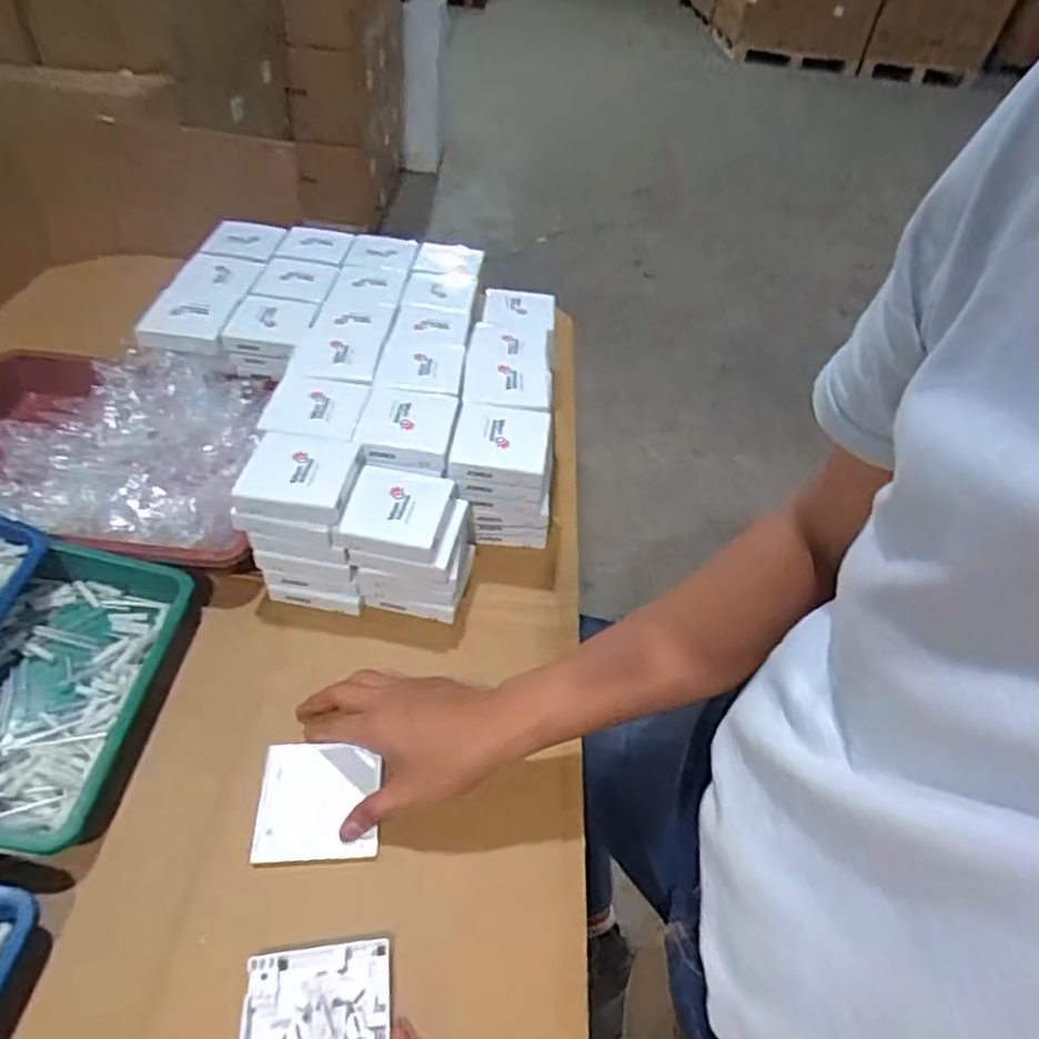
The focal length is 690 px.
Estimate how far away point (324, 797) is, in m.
0.513
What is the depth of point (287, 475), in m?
0.580
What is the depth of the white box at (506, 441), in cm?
65.3
